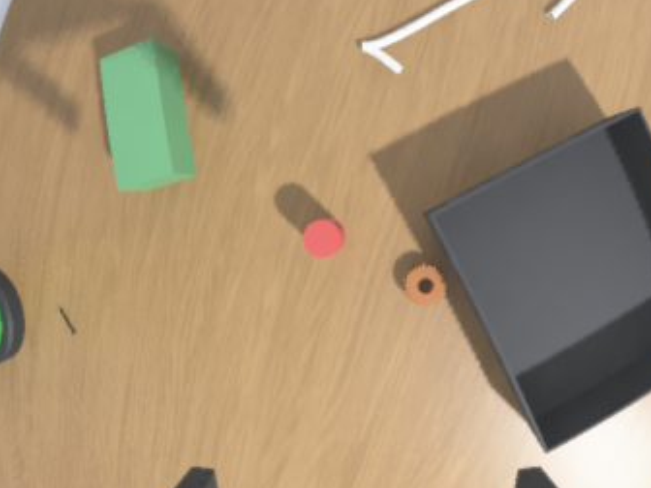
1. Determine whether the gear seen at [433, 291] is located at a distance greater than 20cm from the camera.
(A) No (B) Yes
(B)
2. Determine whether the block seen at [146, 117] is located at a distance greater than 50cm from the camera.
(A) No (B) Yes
(A)
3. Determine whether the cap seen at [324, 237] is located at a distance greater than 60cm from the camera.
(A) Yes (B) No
(B)
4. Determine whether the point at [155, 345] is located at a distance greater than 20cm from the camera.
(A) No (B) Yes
(B)
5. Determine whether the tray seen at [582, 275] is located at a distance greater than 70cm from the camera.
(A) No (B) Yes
(A)
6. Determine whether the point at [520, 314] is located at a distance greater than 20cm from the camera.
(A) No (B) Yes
(B)
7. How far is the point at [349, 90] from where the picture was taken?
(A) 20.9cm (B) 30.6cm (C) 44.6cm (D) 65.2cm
(B)
